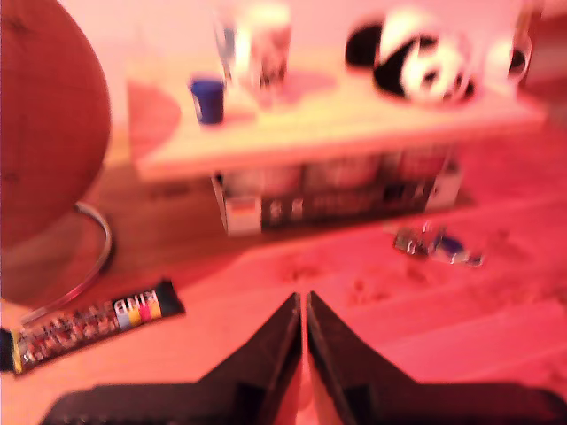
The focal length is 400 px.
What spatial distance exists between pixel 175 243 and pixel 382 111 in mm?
290

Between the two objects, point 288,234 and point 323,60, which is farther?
point 323,60

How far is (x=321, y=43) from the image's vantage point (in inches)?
28.94

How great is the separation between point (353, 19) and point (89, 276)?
613mm

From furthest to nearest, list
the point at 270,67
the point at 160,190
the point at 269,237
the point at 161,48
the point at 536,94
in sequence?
the point at 536,94 → the point at 161,48 → the point at 160,190 → the point at 269,237 → the point at 270,67

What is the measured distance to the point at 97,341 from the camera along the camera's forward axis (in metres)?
0.38

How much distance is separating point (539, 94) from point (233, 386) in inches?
42.40

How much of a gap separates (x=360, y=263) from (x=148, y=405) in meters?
0.42

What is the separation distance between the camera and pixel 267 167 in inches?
17.66

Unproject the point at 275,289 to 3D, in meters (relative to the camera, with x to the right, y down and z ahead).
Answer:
(-0.019, 0.074, 0.433)

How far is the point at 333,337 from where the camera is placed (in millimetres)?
99

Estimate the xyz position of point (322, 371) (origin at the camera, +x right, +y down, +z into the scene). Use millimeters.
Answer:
(7, 37, 97)

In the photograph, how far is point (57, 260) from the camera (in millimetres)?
456

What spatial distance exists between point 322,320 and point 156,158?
0.30 m

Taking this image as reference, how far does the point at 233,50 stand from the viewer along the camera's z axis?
0.42m

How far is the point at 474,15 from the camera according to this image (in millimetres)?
808

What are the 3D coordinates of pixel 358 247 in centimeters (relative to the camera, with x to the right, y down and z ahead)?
(7.9, 3.3, 48.9)

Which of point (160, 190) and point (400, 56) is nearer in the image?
point (400, 56)

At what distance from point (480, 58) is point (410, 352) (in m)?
0.74

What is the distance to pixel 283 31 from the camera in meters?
0.42

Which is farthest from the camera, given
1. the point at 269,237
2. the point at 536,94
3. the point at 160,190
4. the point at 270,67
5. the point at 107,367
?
the point at 536,94

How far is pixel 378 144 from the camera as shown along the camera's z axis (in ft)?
1.38

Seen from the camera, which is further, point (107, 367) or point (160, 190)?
point (160, 190)
